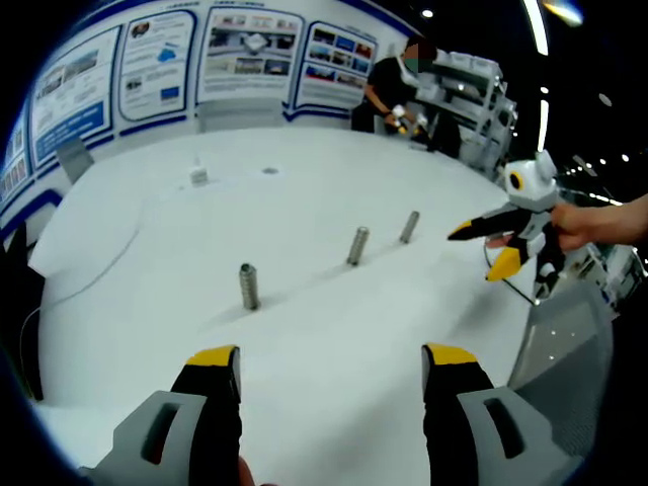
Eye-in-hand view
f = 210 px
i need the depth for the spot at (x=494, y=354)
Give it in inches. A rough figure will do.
8 inches
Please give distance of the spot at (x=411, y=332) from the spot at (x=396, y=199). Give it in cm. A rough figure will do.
34 centimetres
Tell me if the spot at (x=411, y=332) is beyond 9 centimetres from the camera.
Yes
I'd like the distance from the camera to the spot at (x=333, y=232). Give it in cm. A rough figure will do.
33 centimetres
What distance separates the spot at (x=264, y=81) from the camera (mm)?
1535 millimetres
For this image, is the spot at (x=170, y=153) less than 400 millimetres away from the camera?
No
